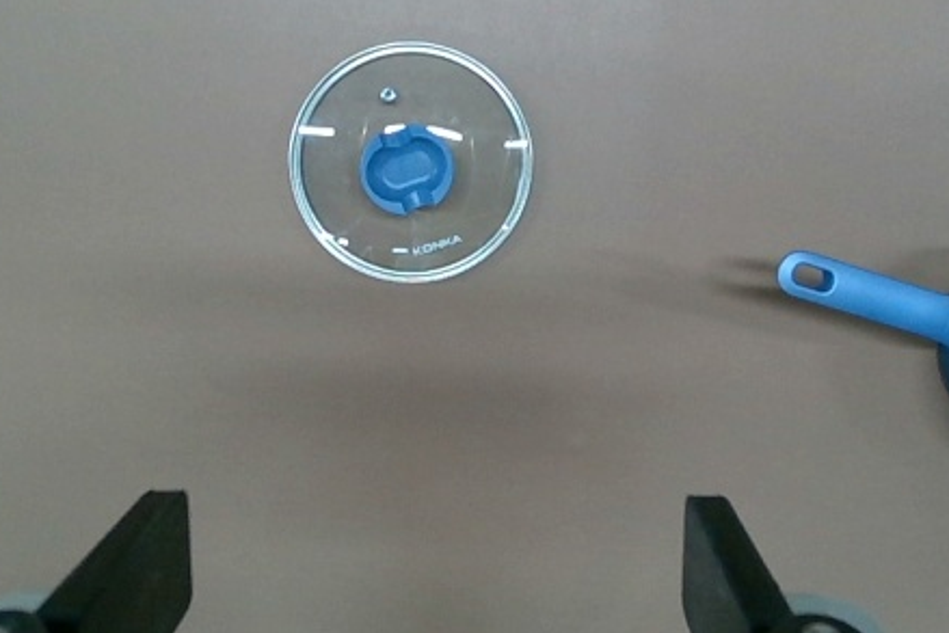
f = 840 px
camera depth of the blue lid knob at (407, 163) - 21.7 in
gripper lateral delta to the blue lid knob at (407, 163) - Left 1.8 in
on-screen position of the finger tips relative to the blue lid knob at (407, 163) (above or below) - Below
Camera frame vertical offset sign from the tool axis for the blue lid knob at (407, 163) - Up
